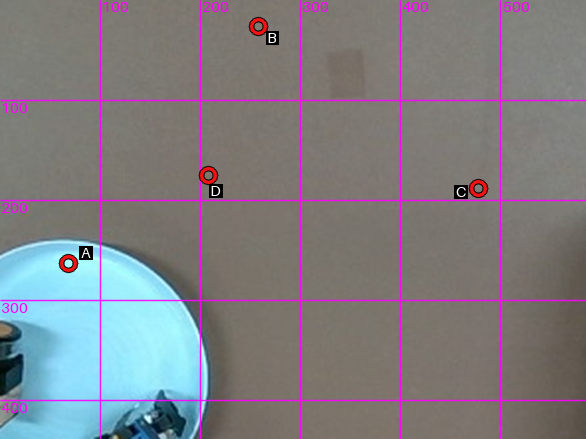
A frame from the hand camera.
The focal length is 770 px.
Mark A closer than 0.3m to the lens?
Nope.

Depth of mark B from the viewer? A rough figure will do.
It's about 0.52m away.

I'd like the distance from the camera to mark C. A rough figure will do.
I'd estimate 0.52m.

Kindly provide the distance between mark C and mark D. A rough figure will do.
Straight line: 0.18m.

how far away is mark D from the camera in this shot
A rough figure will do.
Maybe 0.52m.

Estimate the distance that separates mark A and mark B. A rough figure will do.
It comes to 0.20m.

